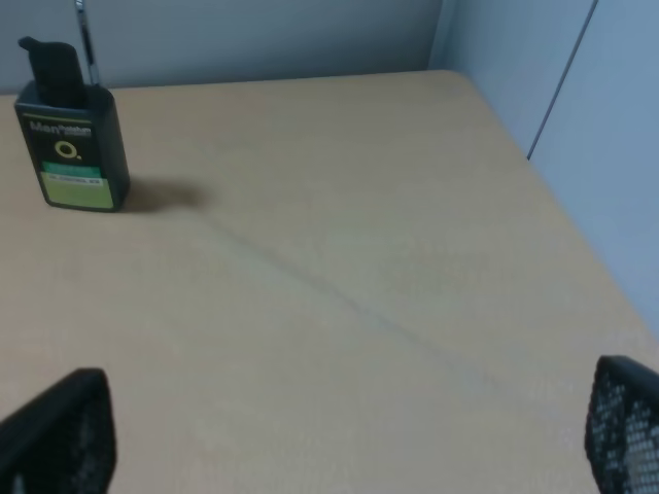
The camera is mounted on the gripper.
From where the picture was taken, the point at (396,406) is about 428 millimetres away.
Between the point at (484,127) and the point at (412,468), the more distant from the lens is the point at (484,127).
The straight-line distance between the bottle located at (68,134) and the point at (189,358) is 191 millimetres.
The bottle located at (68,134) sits 468 millimetres from the camera.
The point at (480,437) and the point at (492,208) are 235 millimetres apart.
